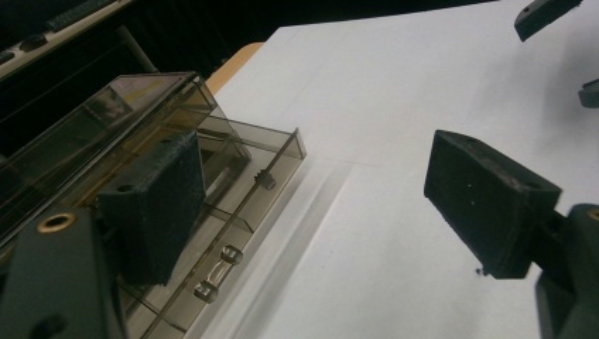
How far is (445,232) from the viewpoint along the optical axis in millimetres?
288

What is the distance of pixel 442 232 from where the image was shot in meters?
0.29
